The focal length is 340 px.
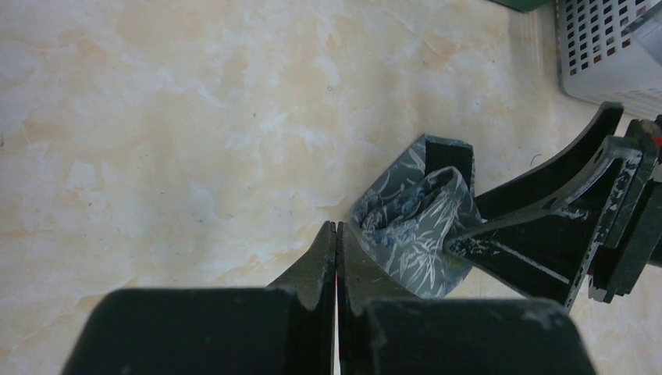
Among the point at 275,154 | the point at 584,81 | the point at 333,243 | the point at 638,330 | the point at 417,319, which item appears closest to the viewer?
the point at 417,319

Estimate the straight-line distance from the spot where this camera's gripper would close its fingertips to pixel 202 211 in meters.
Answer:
0.109

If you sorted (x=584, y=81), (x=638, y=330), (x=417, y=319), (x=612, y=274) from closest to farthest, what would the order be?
(x=417, y=319)
(x=612, y=274)
(x=584, y=81)
(x=638, y=330)

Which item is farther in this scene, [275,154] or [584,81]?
[584,81]

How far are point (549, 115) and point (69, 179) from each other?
42.7 centimetres

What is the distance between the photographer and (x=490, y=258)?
21.6cm

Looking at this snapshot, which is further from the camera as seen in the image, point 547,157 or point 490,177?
point 547,157

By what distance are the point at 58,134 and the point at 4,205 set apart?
0.045m

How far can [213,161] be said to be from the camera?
0.222m

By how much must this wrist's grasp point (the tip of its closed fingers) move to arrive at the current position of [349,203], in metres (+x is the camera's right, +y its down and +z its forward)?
(0.010, -0.007, 0.108)

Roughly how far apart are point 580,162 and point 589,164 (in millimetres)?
63

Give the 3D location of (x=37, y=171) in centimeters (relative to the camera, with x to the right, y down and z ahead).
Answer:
(-16.5, -0.9, 18.4)

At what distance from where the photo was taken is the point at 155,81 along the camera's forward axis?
213 millimetres

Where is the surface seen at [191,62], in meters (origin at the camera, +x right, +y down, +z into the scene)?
(-0.096, -0.083, 0.223)

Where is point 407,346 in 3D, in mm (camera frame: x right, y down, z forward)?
(7, 15, 32)

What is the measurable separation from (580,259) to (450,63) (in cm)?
20.9

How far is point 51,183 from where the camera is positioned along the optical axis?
0.186 meters

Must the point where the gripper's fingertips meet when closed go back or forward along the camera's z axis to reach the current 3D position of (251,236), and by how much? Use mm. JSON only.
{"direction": "forward", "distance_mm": 77}

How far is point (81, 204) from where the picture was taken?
0.191 metres

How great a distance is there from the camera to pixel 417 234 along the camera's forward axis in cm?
21.6

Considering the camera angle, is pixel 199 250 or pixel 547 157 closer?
pixel 199 250

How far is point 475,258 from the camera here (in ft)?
0.731

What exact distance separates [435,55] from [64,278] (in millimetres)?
320

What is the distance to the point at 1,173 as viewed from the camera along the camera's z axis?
0.178 m

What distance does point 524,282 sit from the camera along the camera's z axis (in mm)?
206

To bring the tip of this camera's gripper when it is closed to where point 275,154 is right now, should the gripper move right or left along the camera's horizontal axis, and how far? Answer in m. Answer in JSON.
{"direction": "left", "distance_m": 0.043}

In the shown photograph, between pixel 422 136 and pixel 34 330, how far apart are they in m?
0.284
